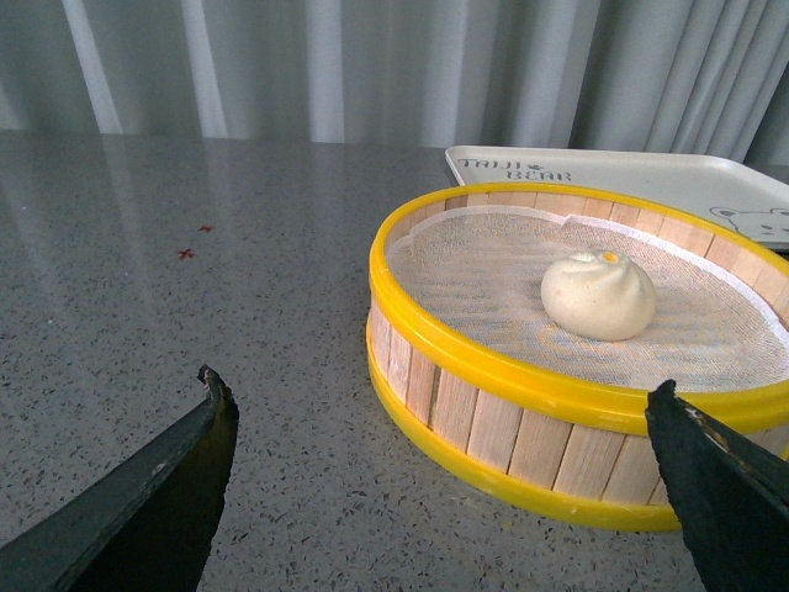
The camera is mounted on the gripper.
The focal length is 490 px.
<question>Tool tip moves 7.2 cm along its heading. Still short of the steamer basket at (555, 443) afterwards? Reply YES or NO.</question>
<answer>NO</answer>
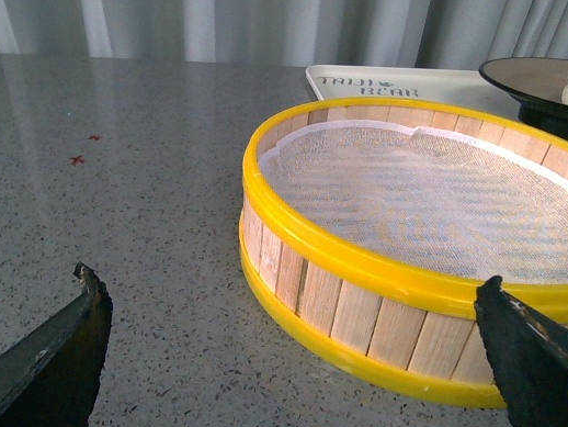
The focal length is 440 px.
<question>Tool tip moves 60 cm along its heading. Still short of the plate at (552, 118) afterwards? Reply YES or NO.</question>
<answer>NO</answer>
